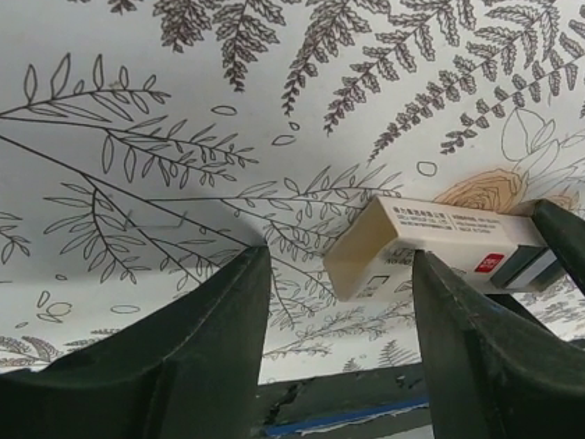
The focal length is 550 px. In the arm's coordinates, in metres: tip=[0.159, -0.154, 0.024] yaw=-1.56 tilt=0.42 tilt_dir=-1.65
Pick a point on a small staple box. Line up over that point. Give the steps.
Small staple box: at (497, 252)
Where the gripper would land: (326, 233)
Offset right in the picture ≈ 0.052 m
Offset up in the picture ≈ -0.021 m
Picture right, in the arm's axes = (cos(yaw), sin(yaw)) = (cos(-1.56), sin(-1.56)) = (0.011, -1.000)
Picture up, in the arm's axes = (-sin(yaw), cos(yaw)) = (1.000, 0.011)
Move = offset right × picture right + offset up × picture up = 0.052 × (0.011, -1.000) + (-0.021) × (1.000, 0.011) = (-0.020, -0.052) m
Target = tip + move = (0.159, -0.154) + (-0.020, -0.052) = (0.139, -0.206) m
Length of the move = √((-0.020)² + (-0.052)²) = 0.056 m
Lined up before moving (within 0.02 m)? 0.056 ≥ 0.02, so no
